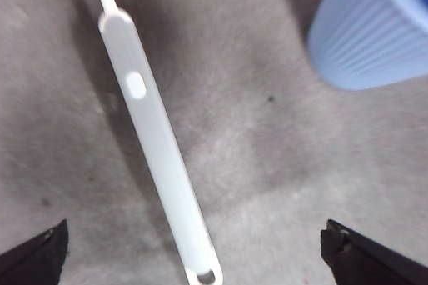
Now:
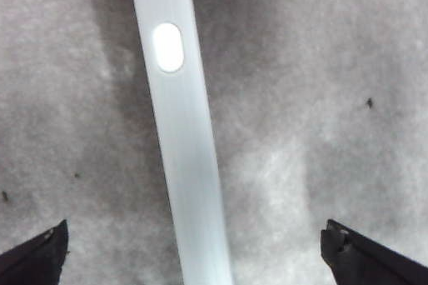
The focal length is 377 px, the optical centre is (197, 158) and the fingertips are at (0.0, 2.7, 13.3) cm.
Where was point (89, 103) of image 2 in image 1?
[92, 130]
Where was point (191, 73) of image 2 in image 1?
[153, 99]
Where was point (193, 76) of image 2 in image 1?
[154, 100]
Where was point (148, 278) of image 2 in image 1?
[150, 240]
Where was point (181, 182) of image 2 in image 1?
[159, 166]
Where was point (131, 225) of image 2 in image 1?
[133, 205]
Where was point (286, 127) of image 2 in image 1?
[221, 123]
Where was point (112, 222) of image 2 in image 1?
[119, 206]
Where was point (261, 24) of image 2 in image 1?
[193, 64]
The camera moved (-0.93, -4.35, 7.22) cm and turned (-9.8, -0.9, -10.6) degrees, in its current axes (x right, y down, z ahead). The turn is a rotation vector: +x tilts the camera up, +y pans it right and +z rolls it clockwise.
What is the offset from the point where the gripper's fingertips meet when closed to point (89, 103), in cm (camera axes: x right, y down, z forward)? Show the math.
Match in image 1: (92, 130)
Lens distortion: small
Corrected for the turn = (92, 130) rotated by (9.8, 0.9, 10.6) degrees = (108, 45)
Shift in y = 45 − 103 = -58 px
Pixels from centre = 45 − 158 = -113 px
Depth = (focal length × move down − pixels from centre × move ahead) / shift = (377 × (-4.35) − (-113) × 7.22) / (-58) = (-1639.95 − (-815.86)) / (-58) = -824.09 / (-58) = 14.2 cm
Right of the camera = (x − centre x) × depth / focal length = (89 − 197) × 14.2 / 377 = -4.1 cm
Down from the camera = (y − centre y) × depth / focal length = (103 − 158) × 14.2 / 377 = -2.1 cm
From the fingertips = (right, down, depth) − fingertips = (-4.1, -2.1, 14.2) − (0.0, 2.7, 13.3) = (-4.1, -4.8, 0.9) cm
If I closed now, would that point be between the fingertips? no
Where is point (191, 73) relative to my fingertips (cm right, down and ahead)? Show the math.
Match in image 1: (153, 99)
Lens distortion: small
Corrected for the turn = (153, 99) rotated by (9.8, 0.9, 10.6) degrees = (175, 24)
Shift in y = 24 − 73 = -49 px
Pixels from centre = 24 − 158 = -134 px
Depth = (focal length × move down − pixels from centre × move ahead) / shift = (377 × (-4.35) − (-134) × 7.22) / (-49) = (-1639.95 − (-967.48)) / (-49) = -672.47 / (-49) = 13.7 cm
Right of the camera = (x − centre x) × depth / focal length = (191 − 197) × 13.7 / 377 = -0.2 cm
Down from the camera = (y − centre y) × depth / focal length = (73 − 158) × 13.7 / 377 = -3.1 cm
From the fingertips = (right, down, depth) − fingertips = (-0.2, -3.1, 13.7) − (0.0, 2.7, 13.3) = (-0.2, -5.8, 0.4) cm
If I closed now, would that point be between the fingertips? no
